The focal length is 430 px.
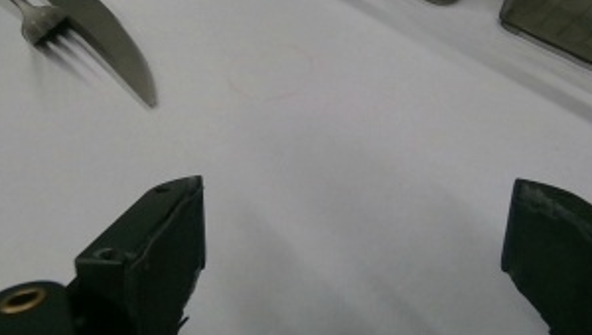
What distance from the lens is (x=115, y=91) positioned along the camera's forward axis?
19.4 cm

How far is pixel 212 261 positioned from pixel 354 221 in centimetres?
4.9

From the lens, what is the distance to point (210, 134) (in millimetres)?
174

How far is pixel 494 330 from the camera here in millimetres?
120

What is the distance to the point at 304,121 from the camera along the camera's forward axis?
0.576 feet

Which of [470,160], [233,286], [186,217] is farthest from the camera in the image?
[470,160]

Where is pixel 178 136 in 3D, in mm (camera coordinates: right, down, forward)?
(-47, -12, 174)

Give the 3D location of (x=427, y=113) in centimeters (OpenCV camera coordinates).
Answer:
(5.4, -2.2, 17.4)

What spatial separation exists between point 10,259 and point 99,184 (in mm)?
37

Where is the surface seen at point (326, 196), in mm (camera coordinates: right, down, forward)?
(11, 10, 152)

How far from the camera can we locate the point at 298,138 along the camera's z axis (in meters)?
0.170

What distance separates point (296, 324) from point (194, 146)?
81 millimetres

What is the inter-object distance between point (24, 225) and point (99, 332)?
11.2 cm

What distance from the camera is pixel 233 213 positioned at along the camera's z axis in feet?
0.493

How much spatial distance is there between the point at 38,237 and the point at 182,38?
0.114 metres

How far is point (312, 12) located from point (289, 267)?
0.141 metres

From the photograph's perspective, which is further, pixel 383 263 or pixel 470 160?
pixel 470 160

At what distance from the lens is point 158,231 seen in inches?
2.78

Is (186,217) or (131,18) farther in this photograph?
(131,18)

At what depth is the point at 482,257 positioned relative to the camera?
0.440ft

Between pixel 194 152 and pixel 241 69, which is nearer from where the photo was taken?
pixel 194 152

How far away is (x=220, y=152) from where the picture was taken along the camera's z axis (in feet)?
0.551

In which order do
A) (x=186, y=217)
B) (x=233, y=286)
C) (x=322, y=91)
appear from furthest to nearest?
(x=322, y=91) > (x=233, y=286) > (x=186, y=217)
